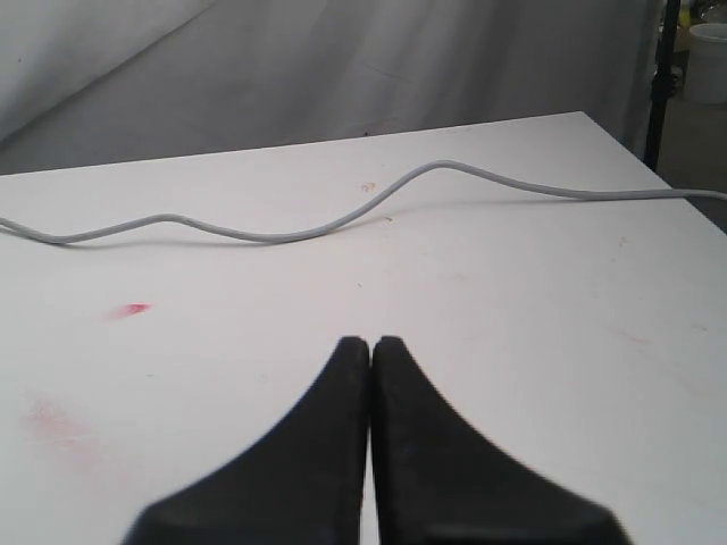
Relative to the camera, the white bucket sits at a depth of 266.9 cm.
